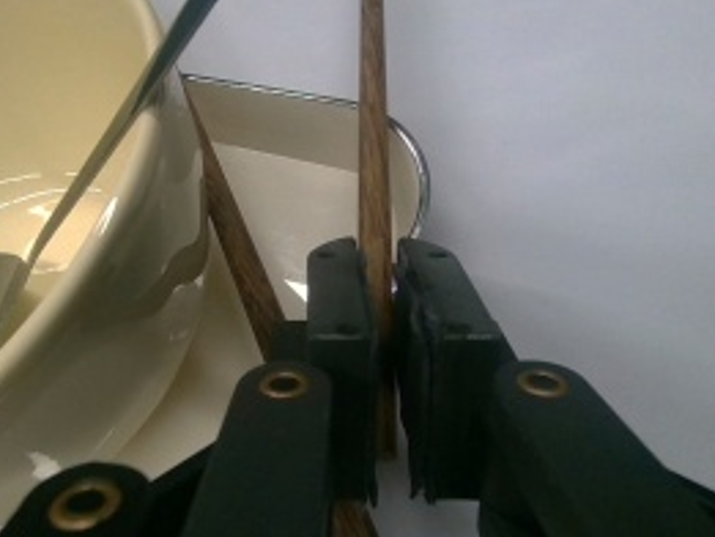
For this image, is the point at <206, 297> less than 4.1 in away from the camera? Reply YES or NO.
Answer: NO
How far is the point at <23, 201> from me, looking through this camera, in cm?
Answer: Looks like 14.8 cm.
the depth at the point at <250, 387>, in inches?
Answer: 2.7 in, roughly.
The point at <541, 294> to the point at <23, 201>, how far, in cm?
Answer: 12.9 cm
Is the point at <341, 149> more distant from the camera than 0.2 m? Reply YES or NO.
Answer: NO
